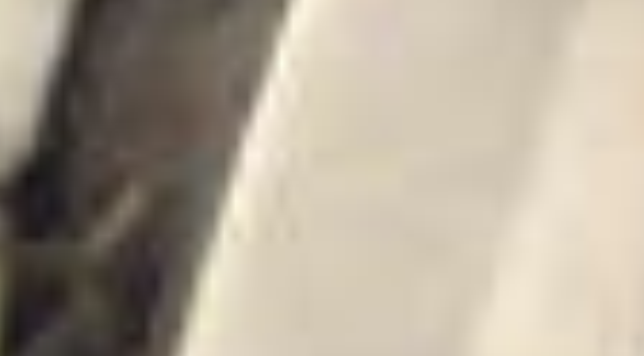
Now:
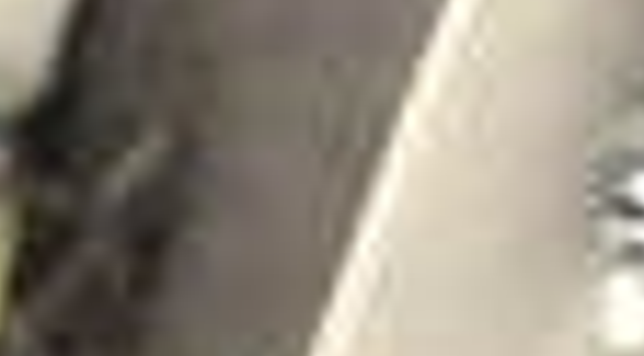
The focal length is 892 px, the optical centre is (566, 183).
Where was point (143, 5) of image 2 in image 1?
[125, 63]
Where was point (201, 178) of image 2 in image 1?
[185, 227]
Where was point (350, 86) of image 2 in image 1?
hidden
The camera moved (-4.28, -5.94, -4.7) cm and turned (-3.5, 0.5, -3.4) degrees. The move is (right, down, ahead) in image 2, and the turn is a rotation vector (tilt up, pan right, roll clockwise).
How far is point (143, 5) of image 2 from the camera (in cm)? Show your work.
Same point in image 1: (125, 63)
Lens distortion: too large to triangulate
Estimated depth ≈ 241.9 cm
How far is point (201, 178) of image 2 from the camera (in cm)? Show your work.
Same point in image 1: (185, 227)
Lens distortion: too large to triangulate
Estimated depth ≈ 205.8 cm
